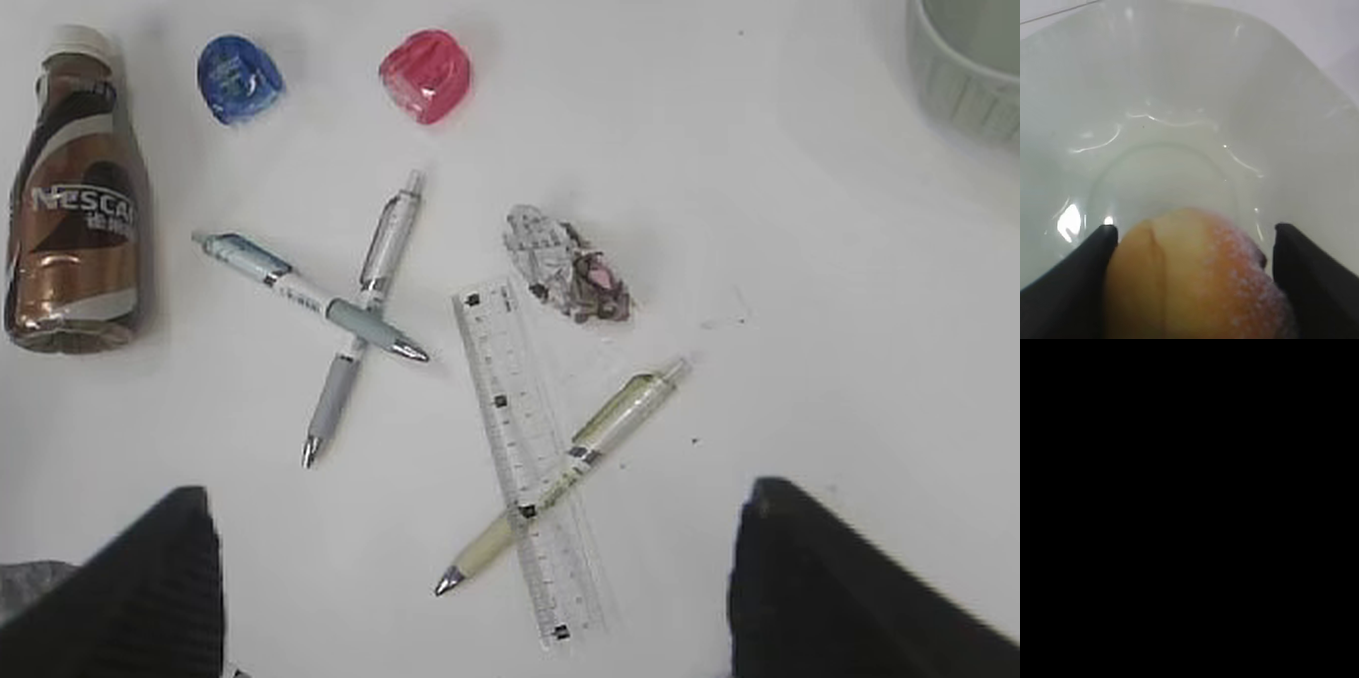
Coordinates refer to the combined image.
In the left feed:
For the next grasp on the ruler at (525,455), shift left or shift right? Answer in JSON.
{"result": "right"}
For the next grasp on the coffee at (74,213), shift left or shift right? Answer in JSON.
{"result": "left"}
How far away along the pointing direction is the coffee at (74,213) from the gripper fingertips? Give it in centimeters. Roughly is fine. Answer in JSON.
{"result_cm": 34}
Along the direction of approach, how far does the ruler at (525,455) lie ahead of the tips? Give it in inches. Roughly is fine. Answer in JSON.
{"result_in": 10}
